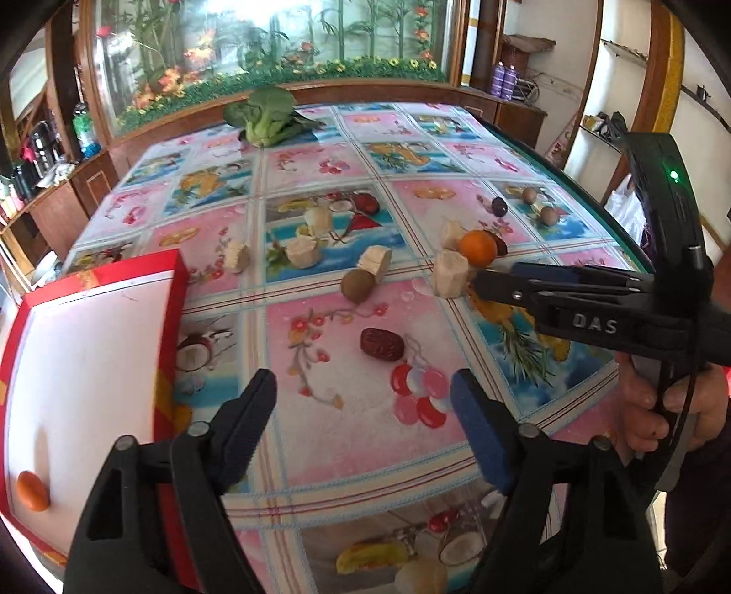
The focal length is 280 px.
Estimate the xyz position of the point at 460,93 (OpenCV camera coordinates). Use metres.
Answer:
(0.511, -1.084, 1.108)

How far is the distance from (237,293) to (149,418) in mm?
117

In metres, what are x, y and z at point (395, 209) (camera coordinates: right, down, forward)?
(0.034, -0.095, 0.276)

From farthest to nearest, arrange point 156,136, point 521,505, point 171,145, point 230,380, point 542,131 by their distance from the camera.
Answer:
point 542,131, point 156,136, point 171,145, point 230,380, point 521,505

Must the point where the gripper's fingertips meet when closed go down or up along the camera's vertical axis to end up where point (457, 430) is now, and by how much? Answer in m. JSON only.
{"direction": "down", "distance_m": 0.040}

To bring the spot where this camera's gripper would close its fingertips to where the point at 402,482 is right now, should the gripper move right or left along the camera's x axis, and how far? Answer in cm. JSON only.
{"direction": "right", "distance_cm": 2.1}

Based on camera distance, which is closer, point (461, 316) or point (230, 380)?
point (230, 380)

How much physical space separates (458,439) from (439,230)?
7.42 inches

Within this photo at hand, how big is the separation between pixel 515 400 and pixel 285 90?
0.502m

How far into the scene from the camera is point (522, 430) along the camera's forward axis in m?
0.069

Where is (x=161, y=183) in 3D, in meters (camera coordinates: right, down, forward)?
(-0.317, -0.185, 0.331)

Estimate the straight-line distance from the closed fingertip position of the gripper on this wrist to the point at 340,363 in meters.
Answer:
0.043

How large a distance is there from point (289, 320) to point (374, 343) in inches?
2.50

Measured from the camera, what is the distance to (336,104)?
513 millimetres

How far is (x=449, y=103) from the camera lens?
1158 millimetres

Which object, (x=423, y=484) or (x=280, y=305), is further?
(x=280, y=305)

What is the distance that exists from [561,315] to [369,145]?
15.26 inches

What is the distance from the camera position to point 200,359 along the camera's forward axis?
0.166 meters

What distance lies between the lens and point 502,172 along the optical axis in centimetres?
36.0

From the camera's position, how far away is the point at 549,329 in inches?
4.13

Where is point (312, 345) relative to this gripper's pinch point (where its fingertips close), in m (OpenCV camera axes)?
(-0.032, -0.006, 0.047)

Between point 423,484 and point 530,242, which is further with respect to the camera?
point 530,242

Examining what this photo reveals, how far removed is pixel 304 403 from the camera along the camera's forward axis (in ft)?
0.505

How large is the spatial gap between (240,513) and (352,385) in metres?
0.103

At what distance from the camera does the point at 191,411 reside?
14.4 centimetres

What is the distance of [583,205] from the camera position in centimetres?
33.4

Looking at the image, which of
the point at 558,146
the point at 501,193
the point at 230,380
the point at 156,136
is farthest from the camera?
the point at 558,146
